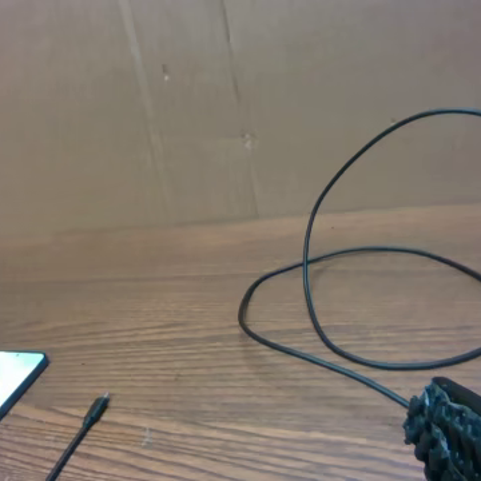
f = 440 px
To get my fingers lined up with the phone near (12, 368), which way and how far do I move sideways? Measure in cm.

20.0 left

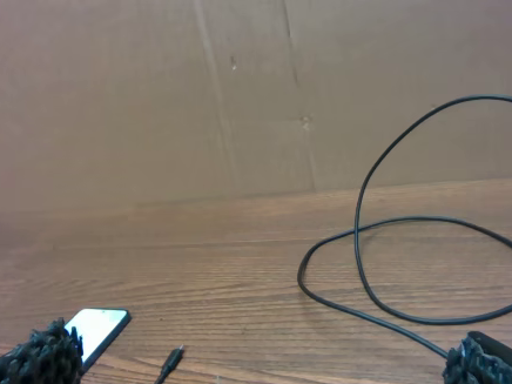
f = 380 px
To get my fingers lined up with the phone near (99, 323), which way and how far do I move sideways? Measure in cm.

20.0 left

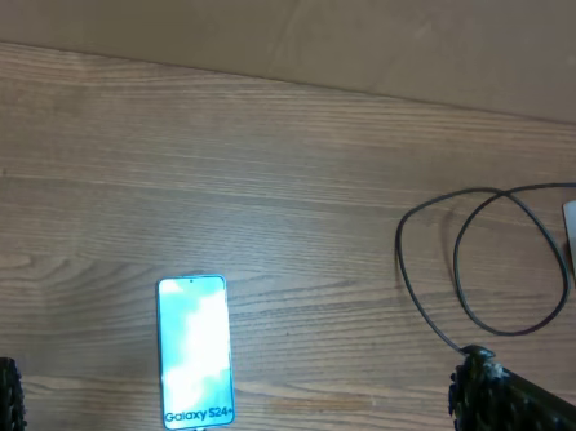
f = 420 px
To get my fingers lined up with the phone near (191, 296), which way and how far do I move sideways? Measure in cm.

3.8 left

